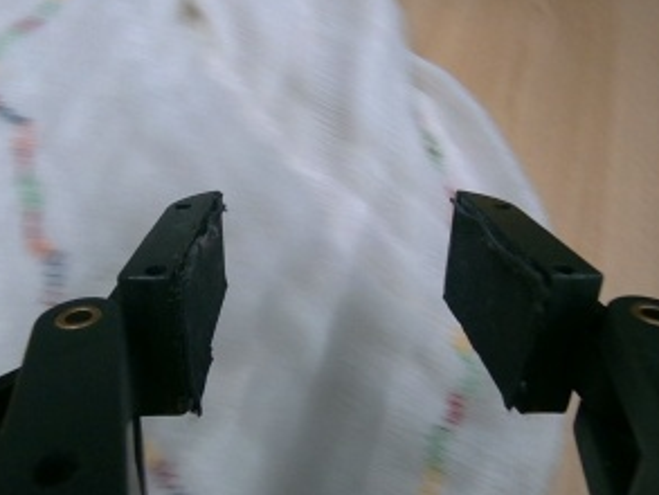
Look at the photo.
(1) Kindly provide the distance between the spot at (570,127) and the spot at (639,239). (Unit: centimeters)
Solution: 6.4 centimeters.
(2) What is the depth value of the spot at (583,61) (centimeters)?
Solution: 26.7 centimeters.
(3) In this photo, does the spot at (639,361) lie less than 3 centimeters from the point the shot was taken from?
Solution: Nope.
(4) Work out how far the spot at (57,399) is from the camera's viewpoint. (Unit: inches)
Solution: 2.3 inches.
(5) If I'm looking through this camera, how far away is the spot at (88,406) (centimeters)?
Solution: 5.9 centimeters.
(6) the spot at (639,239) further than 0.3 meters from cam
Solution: Nope.
